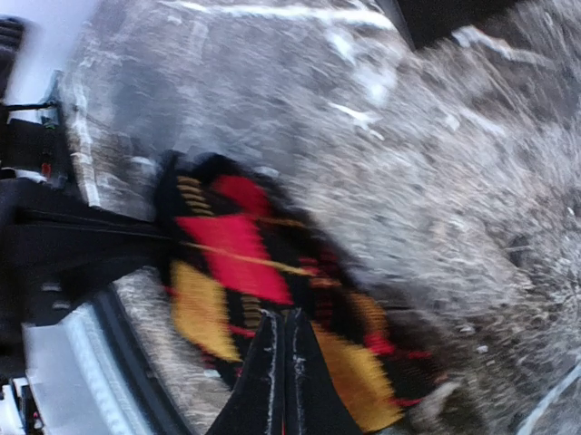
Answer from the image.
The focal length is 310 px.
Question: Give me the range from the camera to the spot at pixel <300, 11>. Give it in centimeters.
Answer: 13.1 centimeters

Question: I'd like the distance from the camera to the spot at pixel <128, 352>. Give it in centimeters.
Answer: 19.1 centimeters

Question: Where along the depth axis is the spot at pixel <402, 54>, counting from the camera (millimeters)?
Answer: 104 millimeters

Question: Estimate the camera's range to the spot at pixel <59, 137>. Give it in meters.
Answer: 0.299 meters

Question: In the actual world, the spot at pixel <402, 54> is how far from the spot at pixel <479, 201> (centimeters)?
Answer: 6.3 centimeters

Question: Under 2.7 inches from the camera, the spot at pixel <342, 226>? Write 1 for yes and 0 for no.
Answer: 0

